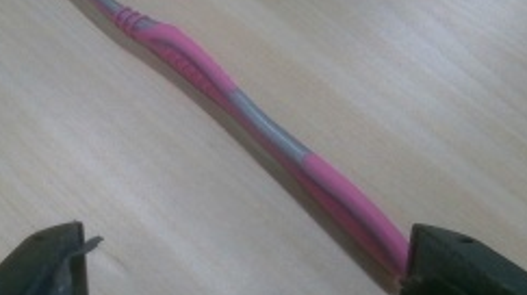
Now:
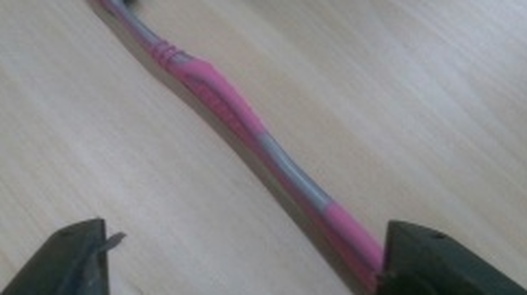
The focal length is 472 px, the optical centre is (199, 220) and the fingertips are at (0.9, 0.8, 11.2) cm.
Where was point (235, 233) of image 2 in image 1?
[214, 195]
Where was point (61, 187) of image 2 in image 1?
[32, 163]
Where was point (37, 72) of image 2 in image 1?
[0, 51]
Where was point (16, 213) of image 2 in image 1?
out of view
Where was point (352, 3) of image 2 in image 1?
out of view
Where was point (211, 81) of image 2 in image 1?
[177, 43]
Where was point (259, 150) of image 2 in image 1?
[232, 110]
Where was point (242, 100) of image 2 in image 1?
[210, 59]
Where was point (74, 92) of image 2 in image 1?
[39, 67]
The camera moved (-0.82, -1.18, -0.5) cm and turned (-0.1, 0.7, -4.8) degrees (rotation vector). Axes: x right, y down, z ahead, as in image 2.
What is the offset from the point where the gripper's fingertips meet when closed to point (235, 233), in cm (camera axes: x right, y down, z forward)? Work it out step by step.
Match in image 1: (214, 195)
Lens distortion: small
With the camera's turn undone = (214, 195) rotated by (0.1, -0.7, 4.8) degrees = (210, 195)
Parallax in y = 195 - 233 = -38 px
Pixels from centre = 195 - 220 = -25 px
Depth = (focal length · move down - pixels from centre · move ahead) / parallax = (472 · (-1.18) - (-25) · (-0.5)) / (-38) = (-556.96 - 12.5) / (-38) = -569.46 / (-38) = 15.0 cm
Right of the camera = (x - centre x) · depth / focal length = (235 - 199) · 15.0 / 472 = 1.1 cm
Down from the camera = (y - centre y) · depth / focal length = (233 - 220) · 15.0 / 472 = 0.4 cm
From the fingertips = (right, down, depth) - fingertips = (1.1, 0.4, 15.0) - (0.9, 0.8, 11.2) = (0.2, -0.4, 3.8) cm
Between the fingers? no
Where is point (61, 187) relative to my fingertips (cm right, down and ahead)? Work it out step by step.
Match in image 1: (32, 163)
Lens distortion: small
With the camera's turn undone = (32, 163) rotated by (0.1, -0.7, 4.8) degrees = (31, 148)
Parallax in y = 148 - 187 = -39 px
Pixels from centre = 148 - 220 = -72 px
Depth = (focal length · move down - pixels from centre · move ahead) / parallax = (472 · (-1.18) - (-72) · (-0.5)) / (-39) = (-556.96 - 36) / (-39) = -592.96 / (-39) = 15.2 cm
Right of the camera = (x - centre x) · depth / focal length = (61 - 199) · 15.2 / 472 = -4.4 cm
Down from the camera = (y - centre y) · depth / focal length = (187 - 220) · 15.2 / 472 = -1.1 cm
From the fingertips = (right, down, depth) - fingertips = (-4.4, -1.1, 15.2) - (0.9, 0.8, 11.2) = (-5.3, -1.9, 4.0) cm
Between the fingers? no
